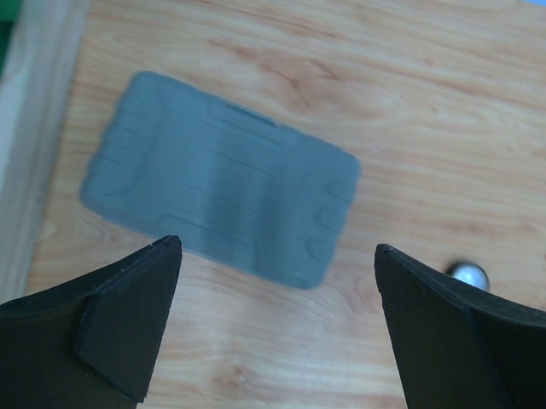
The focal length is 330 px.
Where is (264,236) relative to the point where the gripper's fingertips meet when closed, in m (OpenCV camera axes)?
(-0.009, 0.004, 0.107)

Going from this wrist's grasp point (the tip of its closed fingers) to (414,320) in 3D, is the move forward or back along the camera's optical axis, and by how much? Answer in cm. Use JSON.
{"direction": "back", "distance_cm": 4.5}

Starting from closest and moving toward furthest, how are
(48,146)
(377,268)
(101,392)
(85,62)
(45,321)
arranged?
(45,321), (101,392), (377,268), (48,146), (85,62)

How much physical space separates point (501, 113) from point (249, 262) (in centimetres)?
30.8

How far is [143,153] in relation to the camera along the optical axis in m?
0.249

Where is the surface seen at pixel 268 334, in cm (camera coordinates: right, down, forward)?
(-0.9, 11.3, 29.6)

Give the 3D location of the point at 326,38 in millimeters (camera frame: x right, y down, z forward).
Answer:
(48, -168, 329)

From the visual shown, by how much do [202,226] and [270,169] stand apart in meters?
0.068

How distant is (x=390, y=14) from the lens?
0.340 m

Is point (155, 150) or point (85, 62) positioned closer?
point (155, 150)

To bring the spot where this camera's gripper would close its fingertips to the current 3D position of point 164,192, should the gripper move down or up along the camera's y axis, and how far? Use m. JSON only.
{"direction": "up", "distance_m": 0.030}

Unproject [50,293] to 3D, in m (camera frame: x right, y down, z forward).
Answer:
(-0.058, 0.022, 0.083)

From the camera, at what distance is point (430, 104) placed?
338 millimetres

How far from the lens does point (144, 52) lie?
304 millimetres

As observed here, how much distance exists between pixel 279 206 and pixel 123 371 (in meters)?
0.176

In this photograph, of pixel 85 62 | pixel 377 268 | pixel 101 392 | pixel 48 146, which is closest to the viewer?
pixel 101 392

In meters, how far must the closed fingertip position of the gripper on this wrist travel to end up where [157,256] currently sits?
0.052

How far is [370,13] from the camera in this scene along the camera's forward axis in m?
0.338

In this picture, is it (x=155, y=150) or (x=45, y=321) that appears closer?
(x=45, y=321)

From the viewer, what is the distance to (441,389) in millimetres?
87

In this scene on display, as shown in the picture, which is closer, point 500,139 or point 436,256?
point 436,256

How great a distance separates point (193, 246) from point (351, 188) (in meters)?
0.132

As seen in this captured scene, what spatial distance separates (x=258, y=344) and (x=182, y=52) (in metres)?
0.276

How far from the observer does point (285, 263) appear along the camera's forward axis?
257mm

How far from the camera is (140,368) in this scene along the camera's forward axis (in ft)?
0.357

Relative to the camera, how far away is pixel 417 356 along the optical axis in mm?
102

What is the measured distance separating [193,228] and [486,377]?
212mm
